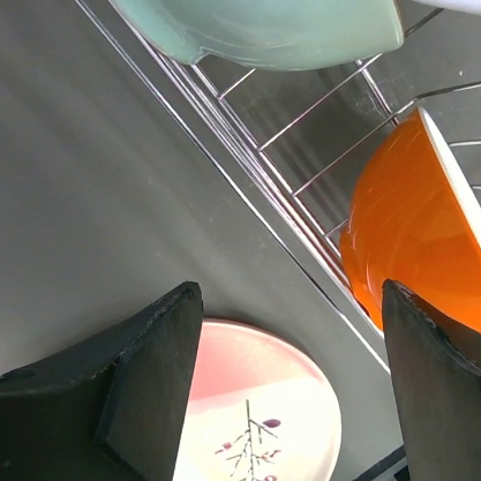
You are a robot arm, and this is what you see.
The mint green bowl at (283, 14) sits, compared with the orange bowl at (418, 231), to the left in the photo.
With respect to the white dish at (262, 401), the orange bowl at (418, 231) is positioned to the right in the frame.
Sliding the mint green bowl at (283, 14) over to the white dish at (262, 401) would move it in the image in this vertical direction: down.
the on-screen vertical direction for getting the white dish at (262, 401) to the orange bowl at (418, 231) is up
